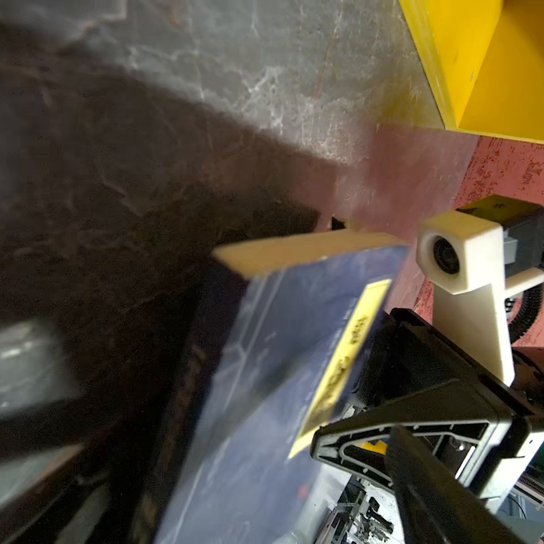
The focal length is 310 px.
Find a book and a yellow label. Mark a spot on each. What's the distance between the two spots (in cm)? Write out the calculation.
Book: at (253, 492), depth ≈ 12.2 cm
Yellow label: at (332, 386), depth ≈ 14.0 cm
Offset in the image plane ≈ 4.8 cm
Depth offset = 14.0 - 12.2 = 1.8 cm
Total distance = sqrt(offset in the image plane^2 + depth offset^2) = sqrt(4.8^2 + 1.8^2) = 5.1 cm
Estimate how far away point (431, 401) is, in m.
0.147
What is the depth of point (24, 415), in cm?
6.8
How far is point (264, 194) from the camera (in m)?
0.114
